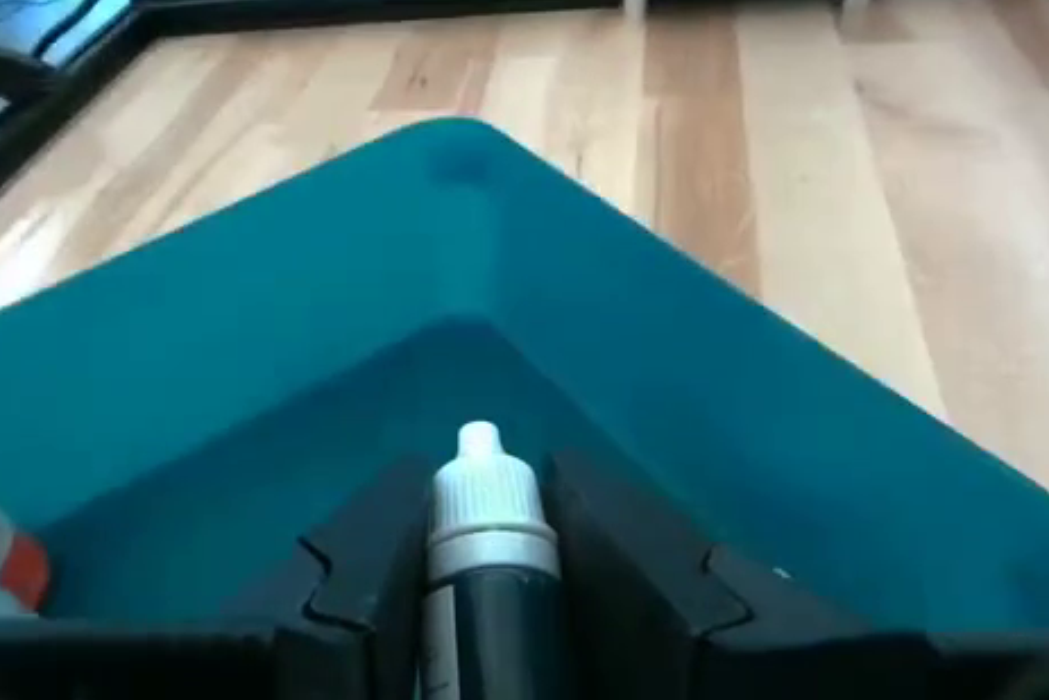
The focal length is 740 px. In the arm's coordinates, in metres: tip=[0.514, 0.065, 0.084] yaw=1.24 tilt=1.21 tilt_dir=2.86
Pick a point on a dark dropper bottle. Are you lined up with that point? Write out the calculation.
Dark dropper bottle: pixel (481, 567)
Going straight down, the gripper lands at: (491, 486)
Gap right in the image ≈ -0.001 m
Gap up in the image ≈ -0.022 m
Image right, in the arm's axes = (cos(yaw), sin(yaw)) = (cos(1.24), sin(1.24)) = (0.325, 0.946)
Image up, in the arm's axes = (-sin(yaw), cos(yaw)) = (-0.946, 0.325)
Move = gap right × image right + gap up × image up = -0.001 × (0.325, 0.946) + (-0.022) × (-0.946, 0.325) = (0.020, -0.008) m
Goal = tip + move = (0.514, 0.065) + (0.020, -0.008) = (0.534, 0.057) m
Length of the move = √(0.020² + (-0.008)²) = 0.022 m
Lined up (within 0.02 m)? 0.022 ≥ 0.02, so no
